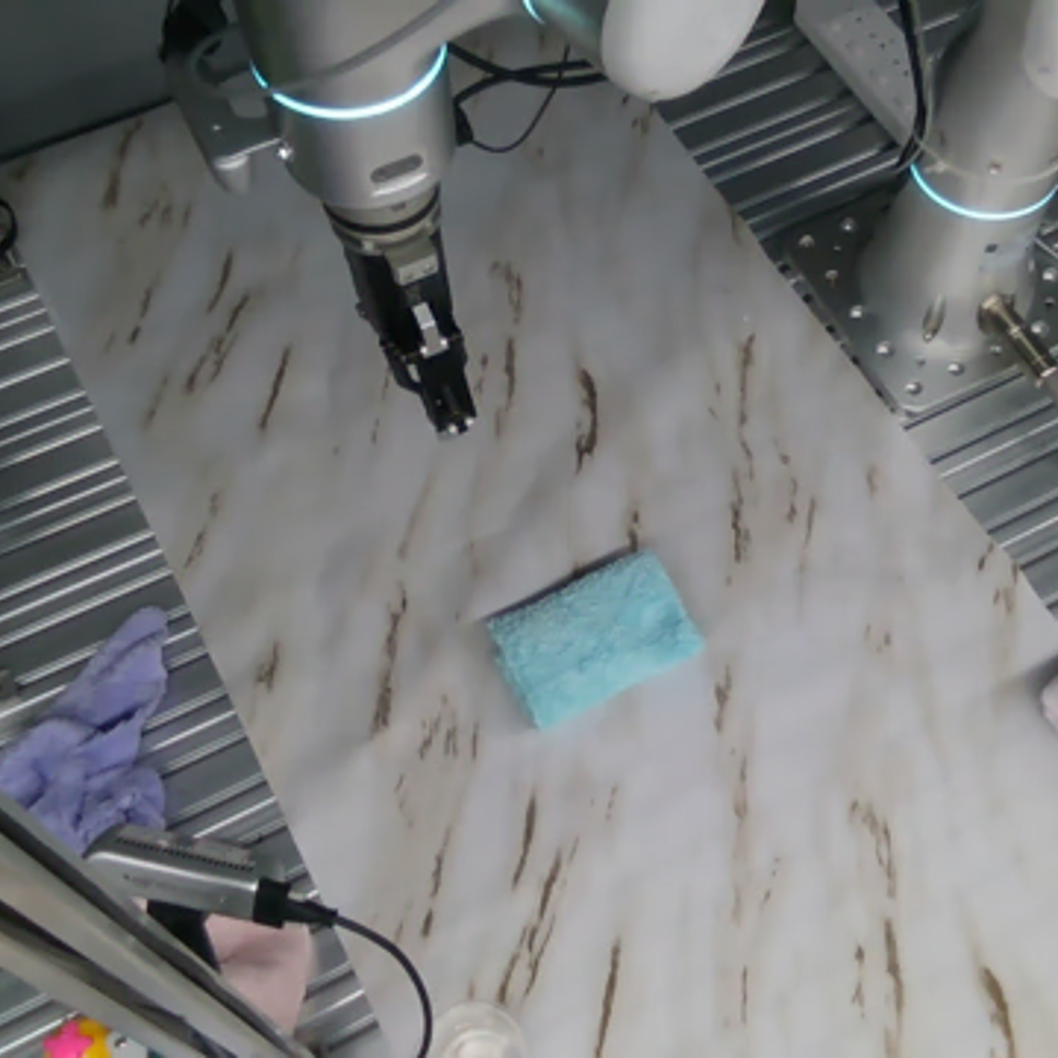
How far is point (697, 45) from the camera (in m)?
0.638
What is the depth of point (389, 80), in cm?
67.0
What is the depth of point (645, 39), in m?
0.617
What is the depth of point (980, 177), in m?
1.048
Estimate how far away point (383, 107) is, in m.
0.687
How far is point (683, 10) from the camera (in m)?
0.613
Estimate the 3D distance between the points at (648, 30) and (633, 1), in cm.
1.4
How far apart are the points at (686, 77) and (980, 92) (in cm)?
41.7
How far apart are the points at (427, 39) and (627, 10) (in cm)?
11.8
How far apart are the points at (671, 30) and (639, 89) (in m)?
0.038
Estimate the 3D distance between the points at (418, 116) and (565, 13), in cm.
10.7
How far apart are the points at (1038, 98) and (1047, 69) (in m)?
0.031
